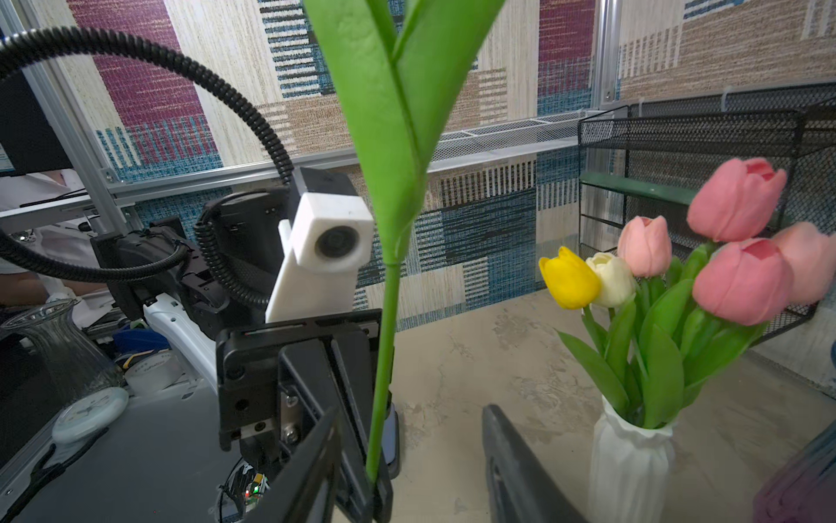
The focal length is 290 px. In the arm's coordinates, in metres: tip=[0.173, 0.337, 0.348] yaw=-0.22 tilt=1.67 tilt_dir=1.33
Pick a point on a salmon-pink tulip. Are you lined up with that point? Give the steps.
Salmon-pink tulip: at (645, 253)
Going straight down, the gripper lands: below the picture
Offset right in the picture ~ 0.172 m
Offset up in the picture ~ 0.135 m
Picture right, in the arm's axes = (cos(yaw), sin(yaw)) = (cos(-0.22), sin(-0.22)) = (0.976, -0.218)
Picture up, in the arm's axes = (-sin(yaw), cos(yaw)) = (0.218, 0.976)
Move = offset right * picture right + offset up * picture up = 0.172 * (0.976, -0.218) + 0.135 * (0.218, 0.976) = (0.197, 0.094) m
New position = tip + move = (0.173, 0.337) + (0.197, 0.094) = (0.370, 0.431) m
Length of the move = sqrt(0.197**2 + 0.094**2) = 0.218 m
Lined up (within 0.02 m)? 0.218 >= 0.02, so no
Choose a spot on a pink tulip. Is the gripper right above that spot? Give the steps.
Pink tulip: at (733, 205)
Going straight down, the gripper lands: below the picture
Offset right in the picture ~ 0.192 m
Offset up in the picture ~ 0.101 m
Picture right, in the arm's axes = (cos(yaw), sin(yaw)) = (cos(-0.22), sin(-0.22)) = (0.976, -0.218)
Picture up, in the arm's axes = (-sin(yaw), cos(yaw)) = (0.218, 0.976)
Move = offset right * picture right + offset up * picture up = 0.192 * (0.976, -0.218) + 0.101 * (0.218, 0.976) = (0.209, 0.057) m
New position = tip + move = (0.173, 0.337) + (0.209, 0.057) = (0.382, 0.394) m
Length of the move = sqrt(0.209**2 + 0.057**2) = 0.217 m
Lined up (within 0.02 m)? 0.217 >= 0.02, so no
